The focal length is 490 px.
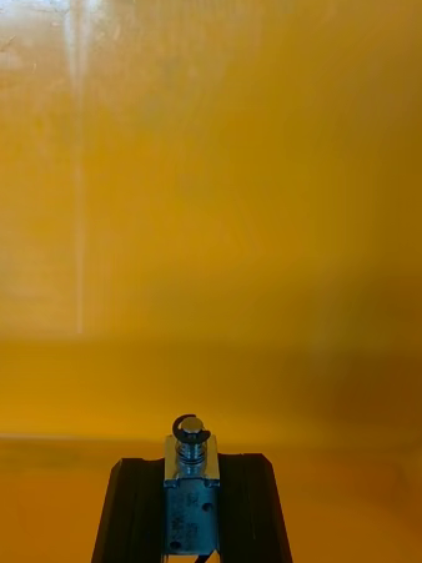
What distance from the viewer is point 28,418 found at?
0.207 metres

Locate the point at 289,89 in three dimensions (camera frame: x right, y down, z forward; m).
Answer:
(0.025, -0.061, 0.151)

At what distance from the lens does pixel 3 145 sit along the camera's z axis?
0.505 ft

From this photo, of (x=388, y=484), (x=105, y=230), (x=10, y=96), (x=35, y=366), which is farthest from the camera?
(x=388, y=484)

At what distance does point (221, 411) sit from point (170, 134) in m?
0.117

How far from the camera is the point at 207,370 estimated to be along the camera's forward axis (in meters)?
0.200

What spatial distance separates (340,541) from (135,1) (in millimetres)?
200

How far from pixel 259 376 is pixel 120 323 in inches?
2.37

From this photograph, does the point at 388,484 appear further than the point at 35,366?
Yes

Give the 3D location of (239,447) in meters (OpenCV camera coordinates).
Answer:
(0.012, 0.072, 0.221)

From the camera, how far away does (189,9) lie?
138 mm

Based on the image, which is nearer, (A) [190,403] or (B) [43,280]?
(B) [43,280]

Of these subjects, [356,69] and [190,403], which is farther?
[190,403]

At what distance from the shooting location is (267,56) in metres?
0.146

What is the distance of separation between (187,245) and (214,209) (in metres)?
0.016

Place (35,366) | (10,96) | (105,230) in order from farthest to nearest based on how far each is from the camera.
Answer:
(35,366)
(105,230)
(10,96)

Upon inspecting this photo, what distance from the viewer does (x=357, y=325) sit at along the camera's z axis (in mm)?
194

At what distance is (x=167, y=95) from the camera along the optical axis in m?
0.150

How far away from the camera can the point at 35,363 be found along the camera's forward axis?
0.639ft

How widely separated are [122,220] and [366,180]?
8.5 cm

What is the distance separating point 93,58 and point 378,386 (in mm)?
167

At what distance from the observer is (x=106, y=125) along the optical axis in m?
0.153

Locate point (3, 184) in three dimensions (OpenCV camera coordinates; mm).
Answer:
(-70, -33, 160)
